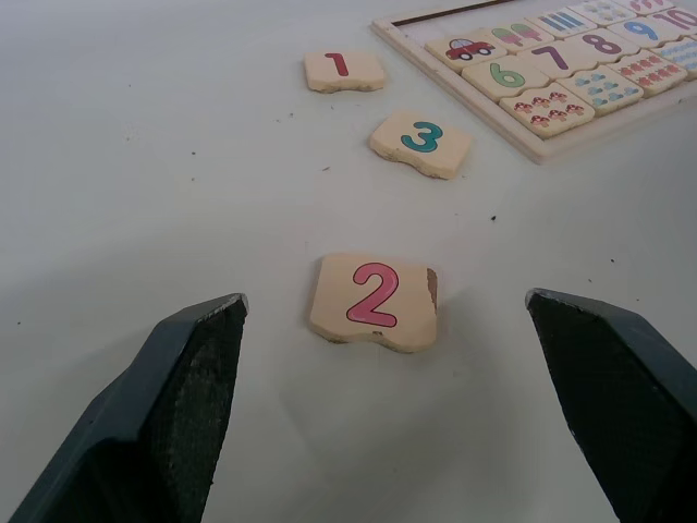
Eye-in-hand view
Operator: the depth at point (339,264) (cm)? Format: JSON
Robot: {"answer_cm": 13.3}
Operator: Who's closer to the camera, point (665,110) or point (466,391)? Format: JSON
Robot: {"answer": "point (466,391)"}
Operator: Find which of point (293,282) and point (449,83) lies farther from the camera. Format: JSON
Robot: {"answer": "point (449,83)"}
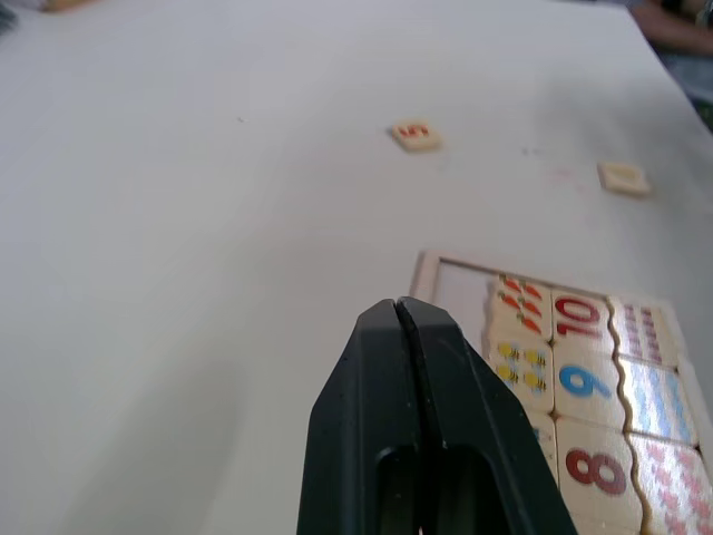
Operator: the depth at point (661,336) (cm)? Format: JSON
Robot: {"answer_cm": 21.0}
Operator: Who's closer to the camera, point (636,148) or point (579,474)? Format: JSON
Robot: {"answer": "point (579,474)"}
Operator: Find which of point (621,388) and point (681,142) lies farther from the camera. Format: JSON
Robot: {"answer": "point (681,142)"}
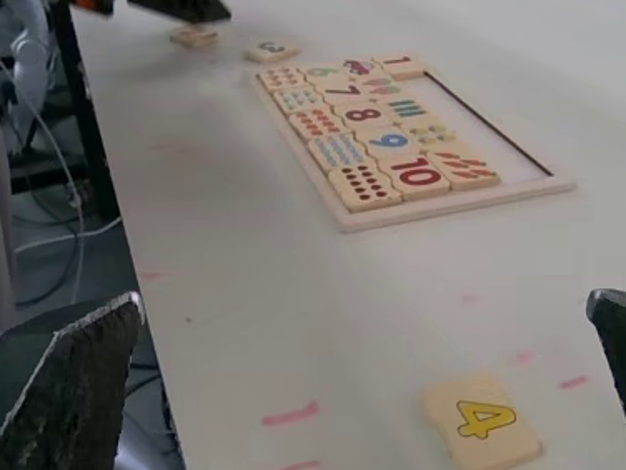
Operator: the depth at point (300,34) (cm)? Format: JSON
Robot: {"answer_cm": 53.8}
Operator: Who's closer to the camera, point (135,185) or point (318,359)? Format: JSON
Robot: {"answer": "point (318,359)"}
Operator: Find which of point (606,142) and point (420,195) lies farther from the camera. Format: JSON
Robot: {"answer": "point (606,142)"}
